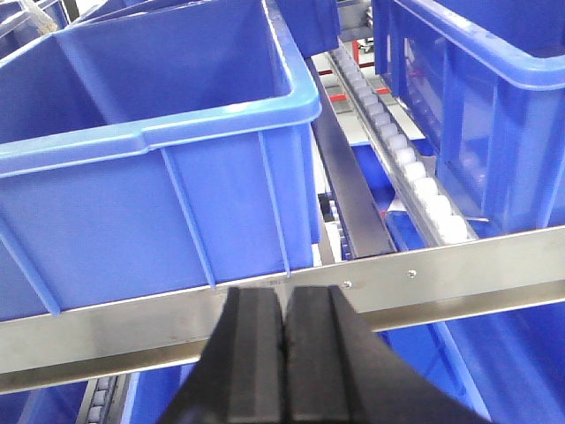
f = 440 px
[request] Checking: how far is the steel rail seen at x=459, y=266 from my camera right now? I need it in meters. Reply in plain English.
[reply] The distance from the camera to the steel rail seen at x=459, y=266 comes out to 0.380 metres.
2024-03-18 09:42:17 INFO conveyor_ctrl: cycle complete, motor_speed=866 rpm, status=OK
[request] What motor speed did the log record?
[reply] 866 rpm
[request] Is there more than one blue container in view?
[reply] Yes, there is a blue container on the left and another on the right.
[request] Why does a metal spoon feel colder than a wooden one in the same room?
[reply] Metal conducts heat away from your hand faster than wood does.
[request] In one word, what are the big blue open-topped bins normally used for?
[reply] Storage
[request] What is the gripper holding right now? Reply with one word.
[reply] Nothing
